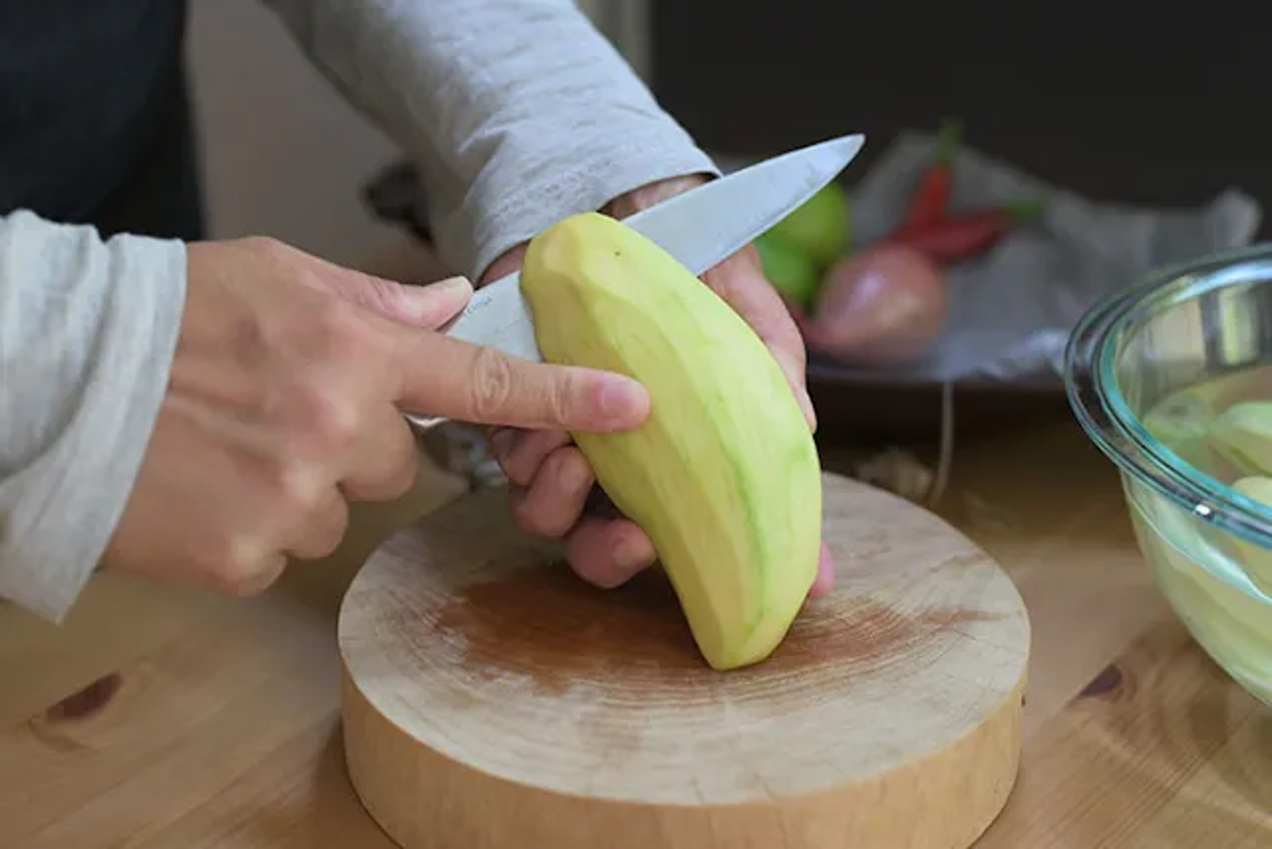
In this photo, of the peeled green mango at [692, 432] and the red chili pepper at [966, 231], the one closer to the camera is the peeled green mango.
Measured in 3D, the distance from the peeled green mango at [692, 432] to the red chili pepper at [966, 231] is 0.463 meters.
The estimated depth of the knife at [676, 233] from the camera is 0.854 meters.
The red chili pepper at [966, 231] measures 0.021 meters across.
